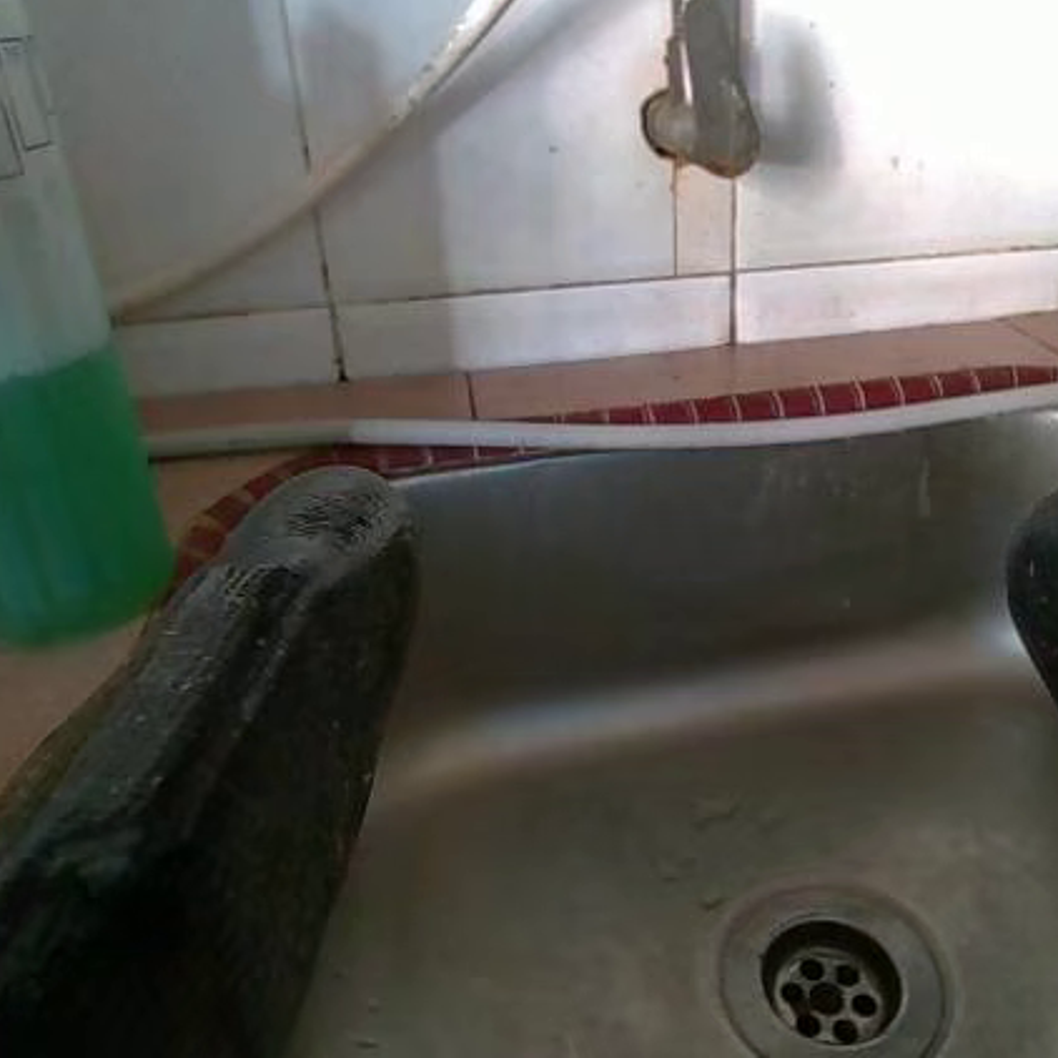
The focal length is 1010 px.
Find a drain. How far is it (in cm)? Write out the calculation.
Location: (831, 968)
Edges: (720, 972), (938, 972)
Size in pixels = 938 − 720 = 218 px
True size ≈ 8.1 cm
Depth = focal length × true size ÷ size in pixels = 1010 × 8.1 ÷ 218 = 37.5 cm
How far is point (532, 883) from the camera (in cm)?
40.1
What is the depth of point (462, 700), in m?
0.434
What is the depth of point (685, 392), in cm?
45.3
